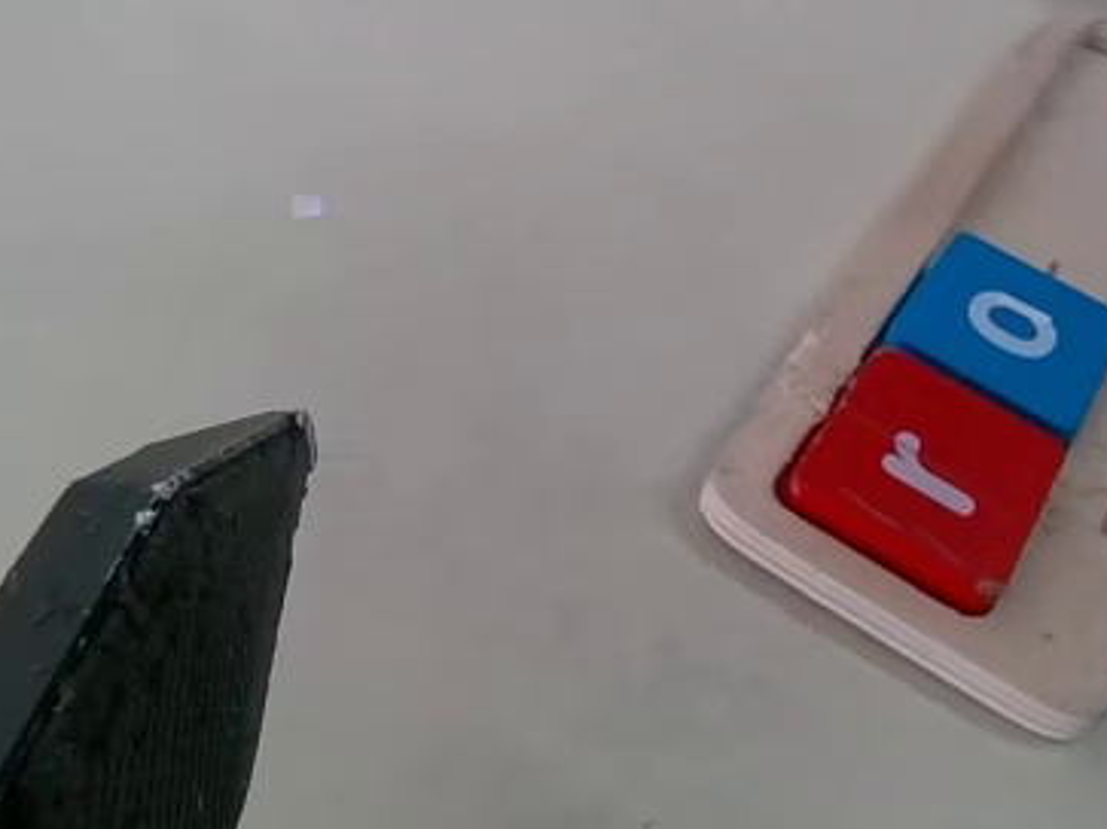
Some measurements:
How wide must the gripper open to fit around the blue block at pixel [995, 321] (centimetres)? 3.1cm
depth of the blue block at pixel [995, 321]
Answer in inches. 7.4in
